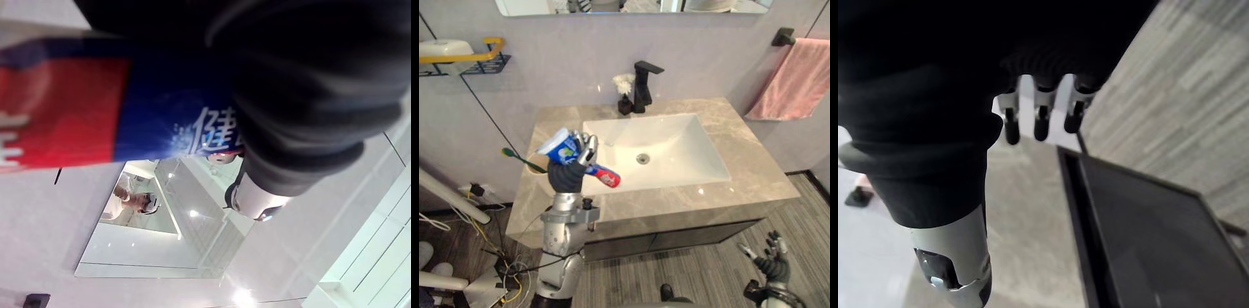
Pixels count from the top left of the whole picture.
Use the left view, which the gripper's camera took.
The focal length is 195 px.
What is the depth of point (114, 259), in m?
0.660
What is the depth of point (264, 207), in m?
0.124
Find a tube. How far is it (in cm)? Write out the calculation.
Pixel: (96, 109)
Edge pixels: (112, 39), (121, 161)
Span in pixels = sqrt((121 - 112)^2 + (161 - 39)^2) = 122 px
Physical span ≈ 4.7 cm
Depth = focal length * physical span / span in pixels = 195 * 4.7 / 122 = 7.5 cm
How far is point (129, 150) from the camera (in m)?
0.086
